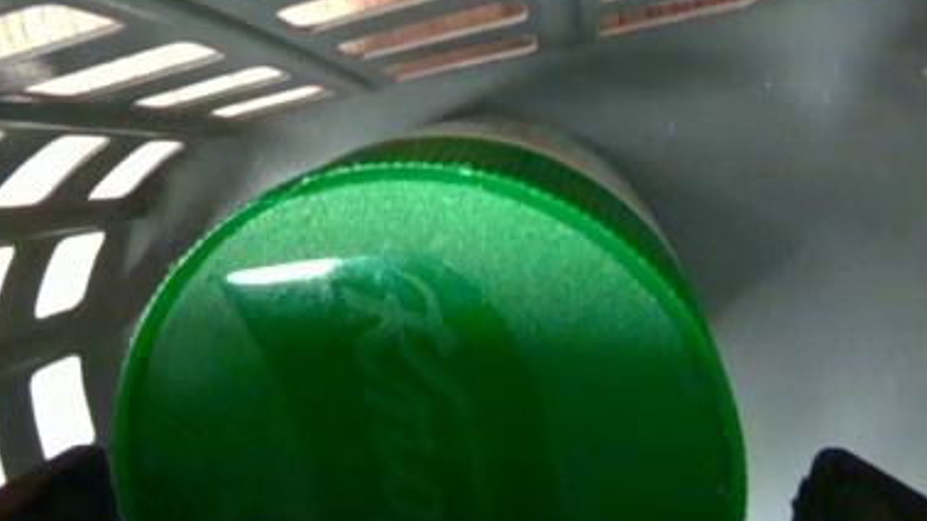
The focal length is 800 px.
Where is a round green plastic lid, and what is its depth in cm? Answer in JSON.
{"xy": [434, 463], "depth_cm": 8.2}
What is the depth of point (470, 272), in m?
0.08
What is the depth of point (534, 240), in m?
0.08
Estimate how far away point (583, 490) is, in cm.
8.1
